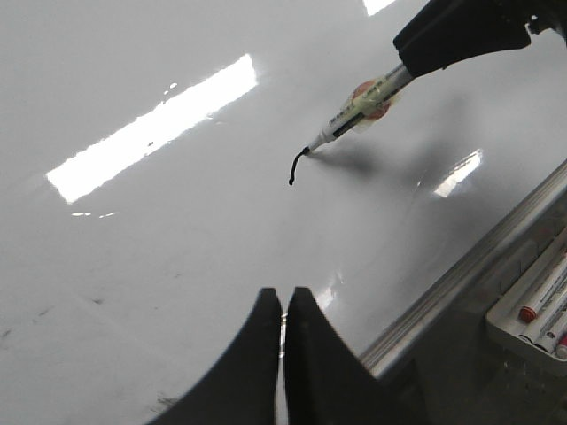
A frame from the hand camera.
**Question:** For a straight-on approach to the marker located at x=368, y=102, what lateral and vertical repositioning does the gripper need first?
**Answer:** right: 6.2 cm, up: 2.6 cm

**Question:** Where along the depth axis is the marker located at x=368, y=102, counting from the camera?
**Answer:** around 30.1 cm

